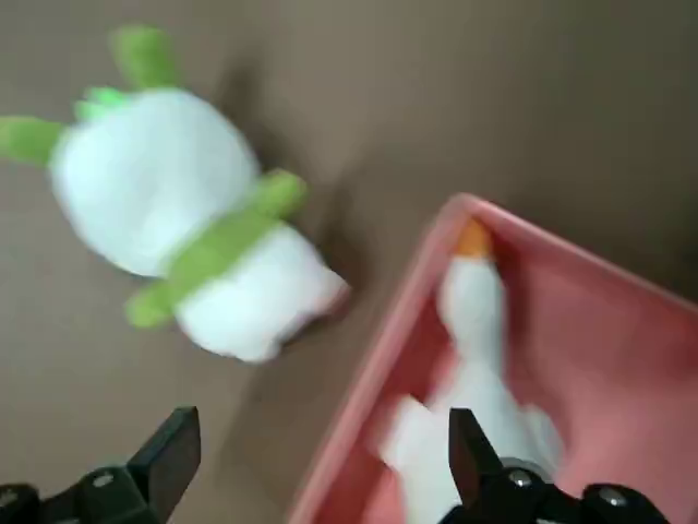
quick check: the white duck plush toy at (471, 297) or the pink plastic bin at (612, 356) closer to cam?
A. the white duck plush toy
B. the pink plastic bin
A.

